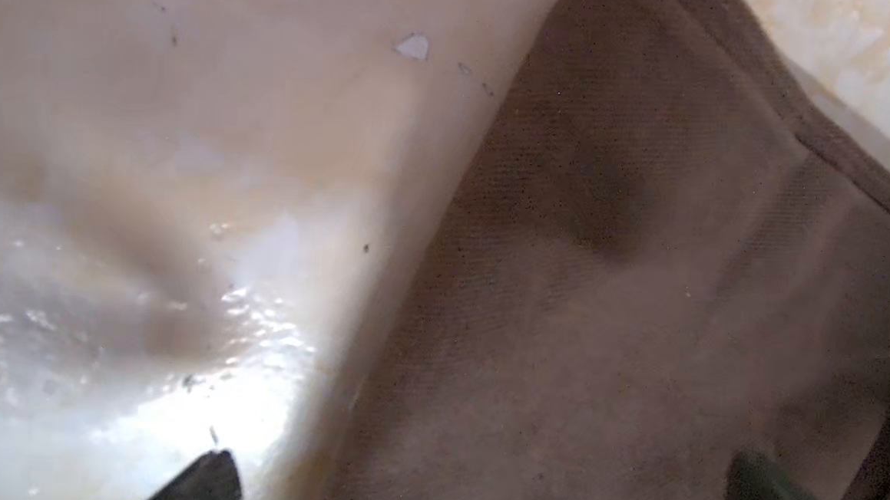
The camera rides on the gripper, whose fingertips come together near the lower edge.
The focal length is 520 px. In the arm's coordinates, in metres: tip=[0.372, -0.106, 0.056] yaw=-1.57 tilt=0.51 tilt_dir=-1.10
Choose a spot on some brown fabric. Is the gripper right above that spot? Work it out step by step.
Brown fabric: pixel (759, 285)
Going straight down, the gripper lands at: (409, 370)
Error right in the picture ≈ 0.114 m
Error up in the picture ≈ 0.003 m
Picture right, in the arm's axes = (cos(yaw), sin(yaw)) = (cos(-1.57), sin(-1.57)) = (0.001, -1.000)
Picture up, in the arm's axes = (-sin(yaw), cos(yaw)) = (1.000, 0.001)
Move = error right * picture right + error up * picture up = 0.114 * (0.001, -1.000) + 0.003 * (1.000, 0.001) = (0.003, -0.114) m
Goal = tip + move = (0.372, -0.106) + (0.003, -0.114) = (0.375, -0.220) m
Length of the move = sqrt(0.003^2 + (-0.114)^2) = 0.114 m
Lined up (within 0.02 m)? 0.114 >= 0.02, so no
